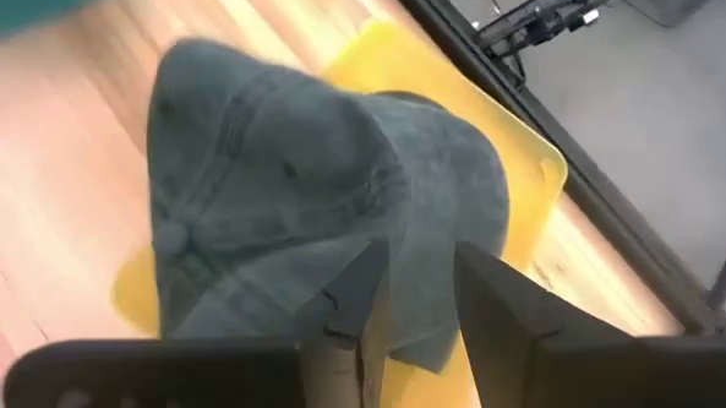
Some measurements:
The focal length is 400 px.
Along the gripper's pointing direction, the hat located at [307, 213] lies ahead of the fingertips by 0.080 meters.
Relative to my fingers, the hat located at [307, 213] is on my left.
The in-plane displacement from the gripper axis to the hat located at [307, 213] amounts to 0.051 meters to the left and 0.023 meters down.
